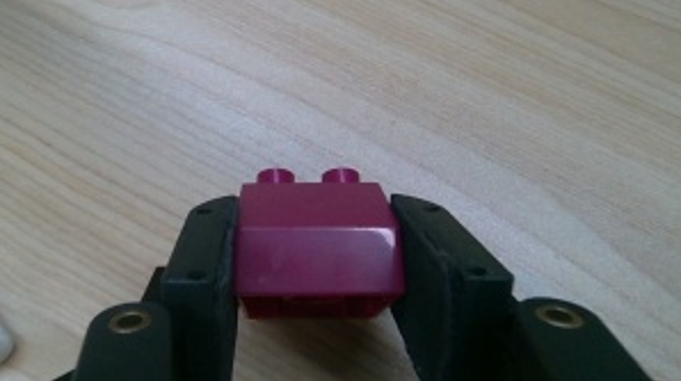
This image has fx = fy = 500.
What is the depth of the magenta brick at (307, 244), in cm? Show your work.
Real size ~ 2.8 cm
Endpoints: (236, 244), (401, 244)
Size in the image = 401 - 236 = 165 px
Distance = focal length * real size / size in the image = 500 * 2.8 / 165 = 8.5 cm
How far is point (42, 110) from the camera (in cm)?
14.6
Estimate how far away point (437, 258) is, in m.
0.074
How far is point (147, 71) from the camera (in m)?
0.148
